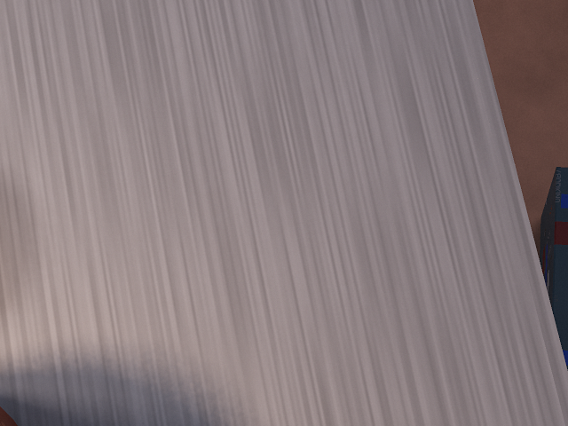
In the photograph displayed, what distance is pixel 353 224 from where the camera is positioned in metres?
0.406

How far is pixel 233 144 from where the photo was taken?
0.415 m

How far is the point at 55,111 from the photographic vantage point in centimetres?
42.2

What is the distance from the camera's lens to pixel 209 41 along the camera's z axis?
42.5cm

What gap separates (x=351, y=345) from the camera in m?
0.395

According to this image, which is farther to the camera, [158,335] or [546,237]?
[546,237]

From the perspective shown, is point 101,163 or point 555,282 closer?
point 101,163

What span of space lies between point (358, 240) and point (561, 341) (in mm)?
366

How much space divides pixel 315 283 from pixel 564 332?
0.373 meters

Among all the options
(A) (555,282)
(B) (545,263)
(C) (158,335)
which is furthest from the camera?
(B) (545,263)

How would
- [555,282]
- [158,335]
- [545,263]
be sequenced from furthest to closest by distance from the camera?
[545,263] > [555,282] > [158,335]

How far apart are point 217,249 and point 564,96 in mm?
511

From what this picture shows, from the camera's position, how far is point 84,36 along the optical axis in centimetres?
42.8

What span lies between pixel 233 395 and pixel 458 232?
73mm

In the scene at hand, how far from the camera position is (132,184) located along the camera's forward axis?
0.413 m

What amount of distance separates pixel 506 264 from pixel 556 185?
15.08 inches

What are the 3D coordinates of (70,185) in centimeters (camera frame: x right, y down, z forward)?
(-5.8, -0.7, 41.4)

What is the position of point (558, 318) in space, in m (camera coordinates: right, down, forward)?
(0.135, 0.052, 0.751)

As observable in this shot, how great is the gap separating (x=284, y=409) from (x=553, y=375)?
0.227 ft

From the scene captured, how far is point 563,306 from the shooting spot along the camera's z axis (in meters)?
0.753

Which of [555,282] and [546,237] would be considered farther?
[546,237]

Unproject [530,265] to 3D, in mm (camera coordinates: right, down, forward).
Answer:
(64, 14, 399)

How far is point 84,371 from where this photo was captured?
0.398 metres
